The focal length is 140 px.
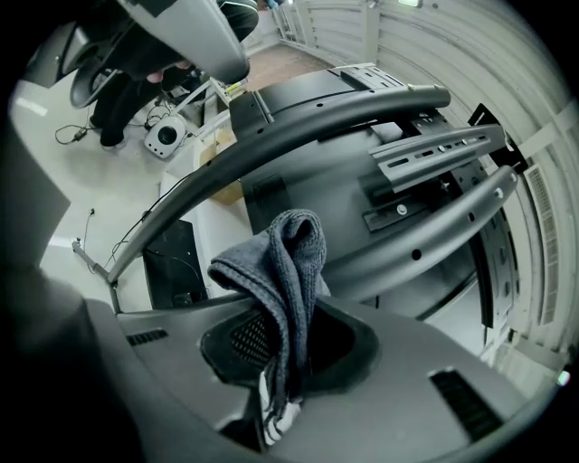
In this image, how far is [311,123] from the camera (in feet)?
0.512

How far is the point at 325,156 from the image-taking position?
23.5cm

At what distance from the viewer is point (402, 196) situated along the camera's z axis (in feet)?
0.626

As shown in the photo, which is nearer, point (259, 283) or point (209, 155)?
point (259, 283)

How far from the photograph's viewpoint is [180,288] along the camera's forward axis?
358 mm

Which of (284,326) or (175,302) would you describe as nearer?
(284,326)

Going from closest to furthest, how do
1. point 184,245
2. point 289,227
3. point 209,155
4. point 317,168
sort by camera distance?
point 289,227 < point 317,168 < point 184,245 < point 209,155

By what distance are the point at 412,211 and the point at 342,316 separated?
0.221 meters

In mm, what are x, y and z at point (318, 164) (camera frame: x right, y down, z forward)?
(48, -116, 234)

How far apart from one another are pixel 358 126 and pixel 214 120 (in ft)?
7.967

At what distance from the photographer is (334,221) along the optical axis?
20.5 centimetres

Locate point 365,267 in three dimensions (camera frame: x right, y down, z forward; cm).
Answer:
(10.6, 5.8, 18.3)

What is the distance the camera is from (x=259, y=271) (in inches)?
3.30

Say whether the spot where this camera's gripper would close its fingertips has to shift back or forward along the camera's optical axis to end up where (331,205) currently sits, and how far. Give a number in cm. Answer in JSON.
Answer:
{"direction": "forward", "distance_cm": 10.5}

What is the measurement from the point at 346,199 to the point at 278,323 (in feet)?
0.646

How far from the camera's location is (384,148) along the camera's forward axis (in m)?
0.163

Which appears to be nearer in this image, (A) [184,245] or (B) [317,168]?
(B) [317,168]

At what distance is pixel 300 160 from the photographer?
0.243 meters

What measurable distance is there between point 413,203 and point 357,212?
106 mm

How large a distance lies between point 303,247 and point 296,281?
2.2cm

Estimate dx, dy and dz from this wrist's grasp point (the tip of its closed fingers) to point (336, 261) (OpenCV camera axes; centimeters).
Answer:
(7.2, -0.2, 8.6)

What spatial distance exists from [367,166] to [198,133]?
2.658 m

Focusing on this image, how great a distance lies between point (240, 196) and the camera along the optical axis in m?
0.814

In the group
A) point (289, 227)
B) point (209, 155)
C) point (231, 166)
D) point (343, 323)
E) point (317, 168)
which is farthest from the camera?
point (209, 155)

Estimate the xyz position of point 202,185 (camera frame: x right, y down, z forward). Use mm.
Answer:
(-142, -65, 187)

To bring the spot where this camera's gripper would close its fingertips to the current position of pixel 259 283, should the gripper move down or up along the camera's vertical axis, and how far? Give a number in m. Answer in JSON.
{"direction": "up", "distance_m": 0.019}

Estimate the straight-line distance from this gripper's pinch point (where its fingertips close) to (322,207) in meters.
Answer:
0.147
